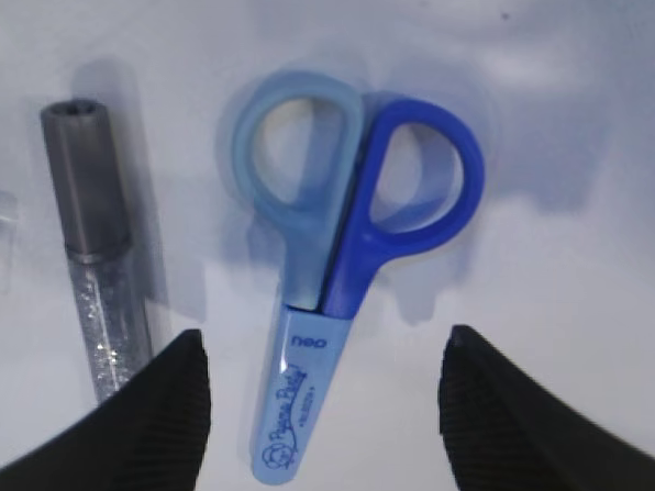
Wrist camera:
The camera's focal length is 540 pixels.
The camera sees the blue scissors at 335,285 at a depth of 12.5 cm.
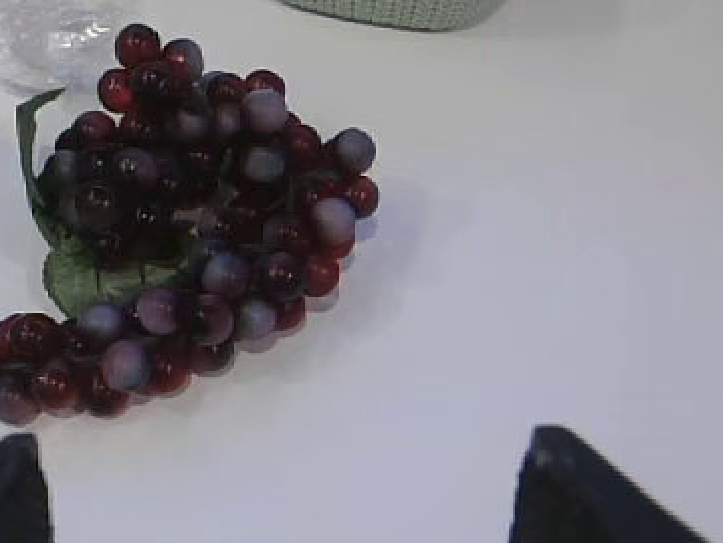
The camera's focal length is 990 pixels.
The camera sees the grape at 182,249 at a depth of 39.4 cm.
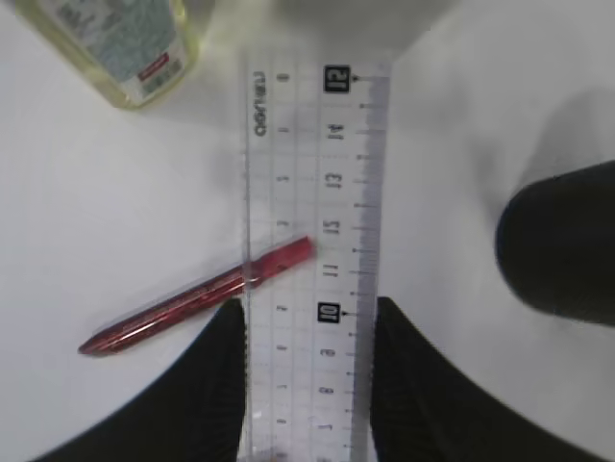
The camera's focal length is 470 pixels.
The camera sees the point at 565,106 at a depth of 28.5 cm.
